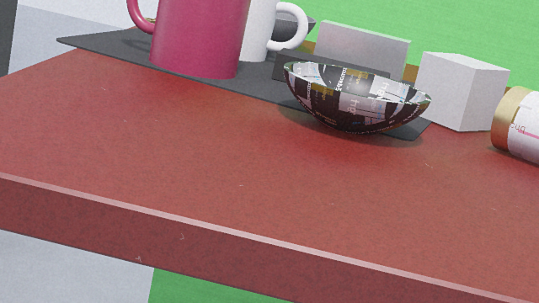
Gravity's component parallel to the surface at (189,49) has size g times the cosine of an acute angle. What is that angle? About 0 deg
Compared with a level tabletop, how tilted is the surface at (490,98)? About 90 deg
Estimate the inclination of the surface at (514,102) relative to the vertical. About 39 deg
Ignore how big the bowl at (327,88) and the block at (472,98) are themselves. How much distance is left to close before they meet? About 58 millimeters
